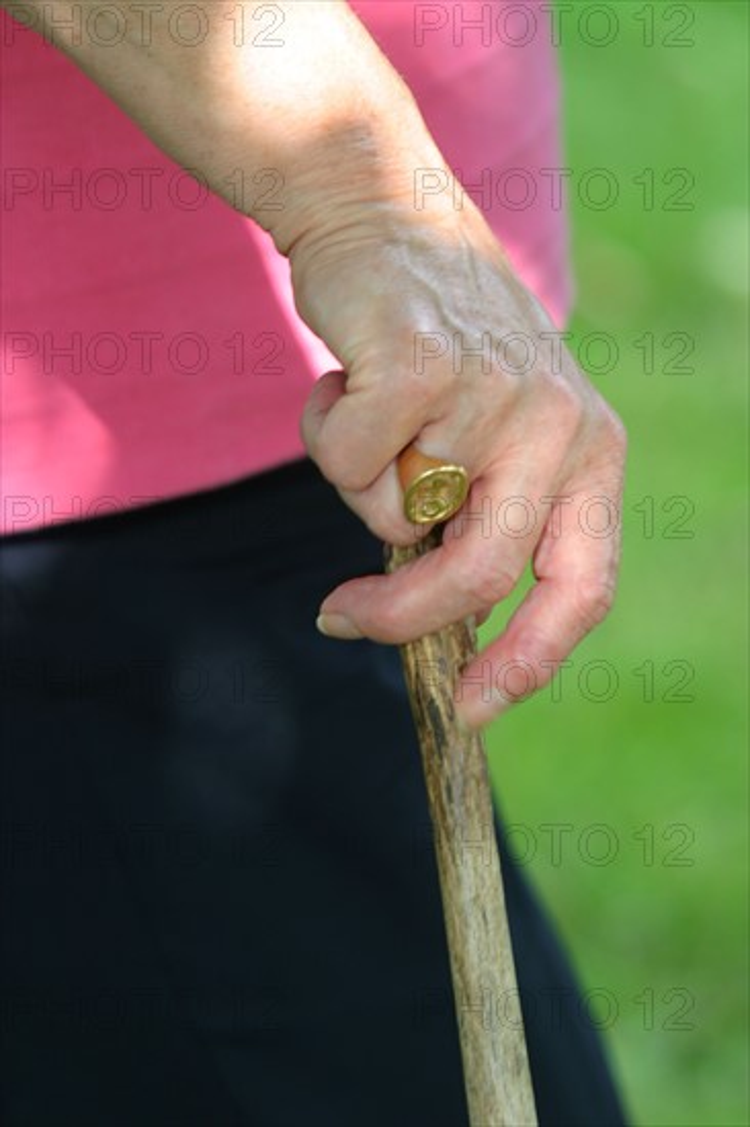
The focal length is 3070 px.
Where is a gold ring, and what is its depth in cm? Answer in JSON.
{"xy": [431, 486], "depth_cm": 68.6}
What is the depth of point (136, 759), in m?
0.81
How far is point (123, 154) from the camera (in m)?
0.76
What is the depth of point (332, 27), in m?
0.67
